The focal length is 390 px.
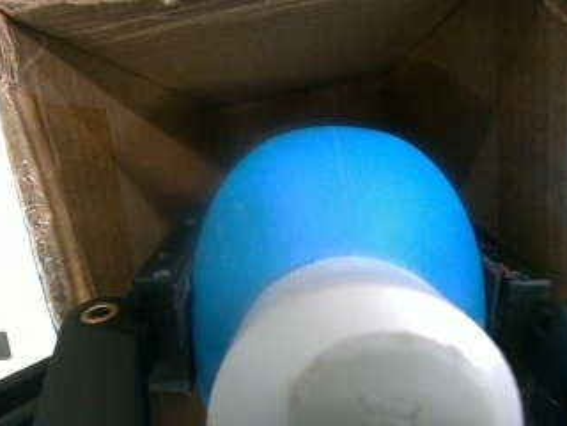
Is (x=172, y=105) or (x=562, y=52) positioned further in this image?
(x=172, y=105)

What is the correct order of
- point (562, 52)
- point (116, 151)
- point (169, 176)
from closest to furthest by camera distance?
1. point (562, 52)
2. point (116, 151)
3. point (169, 176)

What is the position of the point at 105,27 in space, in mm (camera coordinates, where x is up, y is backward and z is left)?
(35, -73, 34)

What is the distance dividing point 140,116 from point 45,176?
0.048 m

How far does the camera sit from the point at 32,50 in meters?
0.067

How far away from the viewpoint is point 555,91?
0.071 m

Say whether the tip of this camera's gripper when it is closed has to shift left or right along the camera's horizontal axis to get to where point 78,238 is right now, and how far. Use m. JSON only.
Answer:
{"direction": "left", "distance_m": 0.050}

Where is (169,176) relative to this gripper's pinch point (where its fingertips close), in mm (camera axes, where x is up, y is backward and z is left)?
(20, -14, 48)

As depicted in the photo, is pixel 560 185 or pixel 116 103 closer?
pixel 560 185

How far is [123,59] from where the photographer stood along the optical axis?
0.095m

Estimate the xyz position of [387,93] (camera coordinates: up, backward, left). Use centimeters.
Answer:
(6.6, -21.2, -5.7)

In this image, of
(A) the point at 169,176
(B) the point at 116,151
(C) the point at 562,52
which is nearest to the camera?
(C) the point at 562,52

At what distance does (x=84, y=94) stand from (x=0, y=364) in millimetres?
290

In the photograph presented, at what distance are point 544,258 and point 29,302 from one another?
1.004 ft

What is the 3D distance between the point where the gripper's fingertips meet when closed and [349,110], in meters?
0.136

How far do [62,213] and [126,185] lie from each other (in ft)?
0.091

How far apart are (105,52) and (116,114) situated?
0.60 inches

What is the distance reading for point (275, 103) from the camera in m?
0.228

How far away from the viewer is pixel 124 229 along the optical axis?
3.40 inches

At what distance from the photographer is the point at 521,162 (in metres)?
0.086

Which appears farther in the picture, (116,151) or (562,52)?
(116,151)

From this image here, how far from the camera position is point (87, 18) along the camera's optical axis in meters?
0.067

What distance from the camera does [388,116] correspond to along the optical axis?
0.703 ft

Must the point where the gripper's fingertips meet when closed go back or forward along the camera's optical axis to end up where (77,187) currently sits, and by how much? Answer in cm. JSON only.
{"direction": "back", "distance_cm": 3.8}

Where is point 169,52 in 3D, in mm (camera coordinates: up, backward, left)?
(41, -97, 29)

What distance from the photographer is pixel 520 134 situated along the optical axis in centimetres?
8.5

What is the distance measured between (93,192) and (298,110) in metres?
0.165
